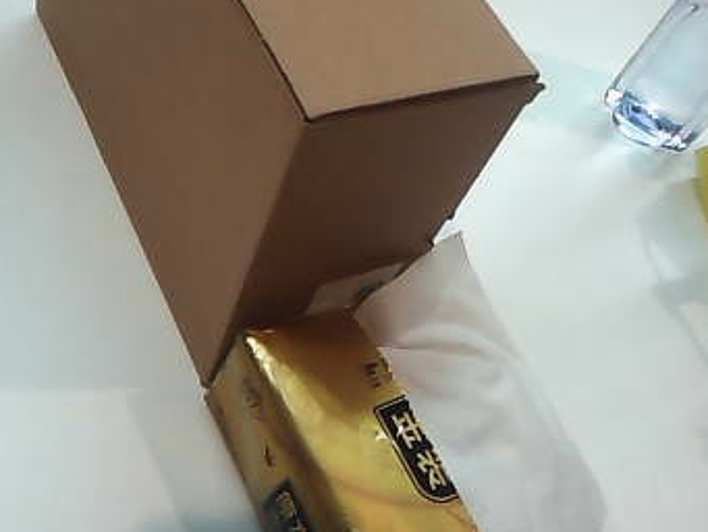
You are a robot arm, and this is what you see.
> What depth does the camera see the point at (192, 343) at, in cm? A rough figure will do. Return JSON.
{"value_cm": 40}
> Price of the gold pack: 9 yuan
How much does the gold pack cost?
9 yuan
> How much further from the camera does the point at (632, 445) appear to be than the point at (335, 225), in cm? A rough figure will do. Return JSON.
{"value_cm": 13}
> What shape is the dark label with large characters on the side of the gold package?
Roughly rectangular
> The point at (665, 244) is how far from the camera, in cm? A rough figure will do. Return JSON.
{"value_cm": 55}
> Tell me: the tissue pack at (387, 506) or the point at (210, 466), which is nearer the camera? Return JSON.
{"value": "tissue pack at (387, 506)"}
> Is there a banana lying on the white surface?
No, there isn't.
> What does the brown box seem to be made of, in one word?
Cardboard
